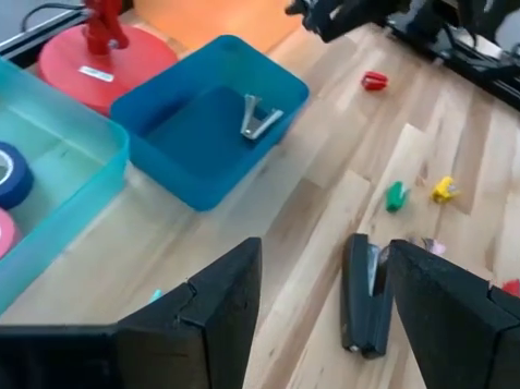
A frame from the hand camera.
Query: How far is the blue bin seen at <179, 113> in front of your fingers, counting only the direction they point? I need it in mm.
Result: About 326 millimeters
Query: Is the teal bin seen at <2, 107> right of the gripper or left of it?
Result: Left
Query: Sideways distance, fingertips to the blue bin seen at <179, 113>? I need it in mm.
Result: 147 millimeters left
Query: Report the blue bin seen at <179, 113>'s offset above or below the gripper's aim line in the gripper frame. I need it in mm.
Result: 9 millimeters up
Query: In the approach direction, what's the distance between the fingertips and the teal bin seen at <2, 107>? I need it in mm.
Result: About 264 millimeters
